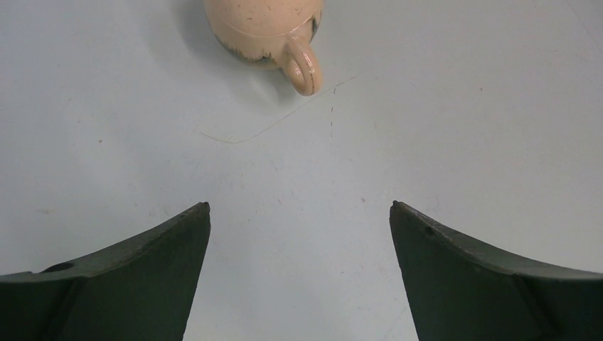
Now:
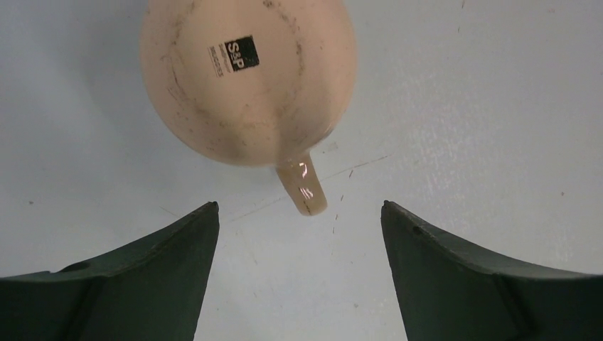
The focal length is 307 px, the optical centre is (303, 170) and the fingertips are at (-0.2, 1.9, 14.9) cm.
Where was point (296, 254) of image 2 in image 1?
[307, 158]
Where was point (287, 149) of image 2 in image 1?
[288, 19]
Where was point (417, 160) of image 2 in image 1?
[378, 77]
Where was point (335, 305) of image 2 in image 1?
[346, 202]
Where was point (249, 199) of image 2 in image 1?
[266, 118]
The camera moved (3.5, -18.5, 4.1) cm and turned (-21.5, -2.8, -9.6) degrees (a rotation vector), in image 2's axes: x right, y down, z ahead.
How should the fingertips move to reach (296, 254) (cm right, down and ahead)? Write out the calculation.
In image 1: (307, 158)
Lens distortion: small
Without the rotation = (307, 158) rotated by (21.5, 2.8, 9.6) degrees = (336, 38)
Shift in y = 38 - 254 = -216 px
Pixels from centre = 38 - 170 = -132 px
Depth = (focal length × move down - pixels from centre × move ahead) / shift = (307 × (-18.5) - (-132) × 4.1) / (-216) = (-5679.5 - (-541.2)) / (-216) = -5138.3 / (-216) = 23.8 cm
Right of the camera = (x - centre x) × depth / focal length = (296 - 303) × 23.8 / 307 = -0.5 cm
Down from the camera = (y - centre y) × depth / focal length = (254 - 170) × 23.8 / 307 = 6.5 cm
Offset = (right, down, depth) - fingertips = (-0.5, 6.5, 23.8) - (-0.2, 1.9, 14.9) = (-0.3, 4.6, 8.9) cm
Would closing now pinch that exact spot? no
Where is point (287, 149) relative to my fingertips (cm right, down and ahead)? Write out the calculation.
In image 1: (288, 19)
Lens distortion: small
Without the rotation = (288, 19) rotated by (21.5, 2.8, 9.6) degrees = (346, -166)
Shift in y = -166 - 149 = -315 px
Pixels from centre = -166 - 170 = -336 px
Depth = (focal length × move down - pixels from centre × move ahead) / shift = (307 × (-18.5) - (-336) × 4.1) / (-315) = (-5679.5 - (-1377.6)) / (-315) = -4301.9 / (-315) = 13.7 cm
Right of the camera = (x - centre x) × depth / focal length = (287 - 303) × 13.7 / 307 = -0.7 cm
Down from the camera = (y - centre y) × depth / focal length = (149 - 170) × 13.7 / 307 = -0.9 cm
Offset = (right, down, depth) - fingertips = (-0.7, -0.9, 13.7) - (-0.2, 1.9, 14.9) = (-0.5, -2.8, -1.2) cm
Would closing now pinch that exact spot? no
